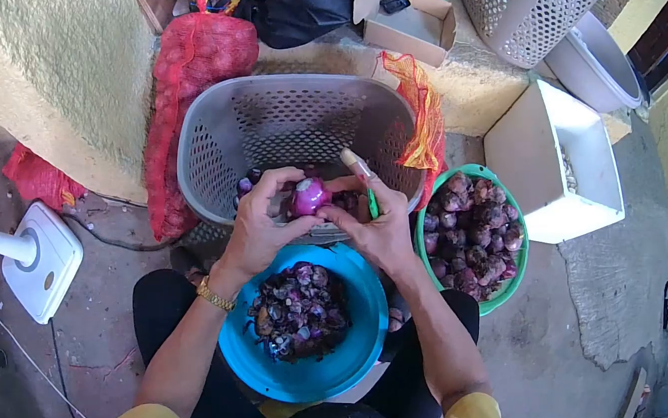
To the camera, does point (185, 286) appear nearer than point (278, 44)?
Yes

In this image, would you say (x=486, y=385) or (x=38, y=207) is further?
(x=38, y=207)

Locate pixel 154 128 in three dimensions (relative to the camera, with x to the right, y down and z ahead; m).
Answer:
(-0.408, -0.187, 0.608)

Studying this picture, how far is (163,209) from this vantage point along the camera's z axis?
67.6 centimetres

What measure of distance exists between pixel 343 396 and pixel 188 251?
59.4 centimetres

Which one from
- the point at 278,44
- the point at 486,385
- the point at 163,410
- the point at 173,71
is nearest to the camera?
the point at 163,410

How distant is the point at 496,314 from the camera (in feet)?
3.01

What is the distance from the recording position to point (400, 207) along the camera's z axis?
0.34 meters

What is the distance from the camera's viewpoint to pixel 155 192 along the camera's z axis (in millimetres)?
666

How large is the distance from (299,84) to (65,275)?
0.95m

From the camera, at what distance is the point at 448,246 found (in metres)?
0.68

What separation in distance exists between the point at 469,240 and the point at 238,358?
0.59 m

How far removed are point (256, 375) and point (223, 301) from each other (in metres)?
0.43

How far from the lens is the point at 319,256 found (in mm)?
793

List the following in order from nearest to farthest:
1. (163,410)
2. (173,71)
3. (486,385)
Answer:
(163,410) → (486,385) → (173,71)

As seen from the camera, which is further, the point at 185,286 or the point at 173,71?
the point at 173,71

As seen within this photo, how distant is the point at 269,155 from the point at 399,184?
395mm

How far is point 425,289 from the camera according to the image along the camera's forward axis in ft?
1.18

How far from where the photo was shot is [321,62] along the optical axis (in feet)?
2.38

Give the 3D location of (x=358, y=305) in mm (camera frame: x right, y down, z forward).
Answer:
(70, 251, 786)

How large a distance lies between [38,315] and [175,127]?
841 millimetres

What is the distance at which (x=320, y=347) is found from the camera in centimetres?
79.7

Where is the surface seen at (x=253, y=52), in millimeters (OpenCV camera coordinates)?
(-172, -356, 617)
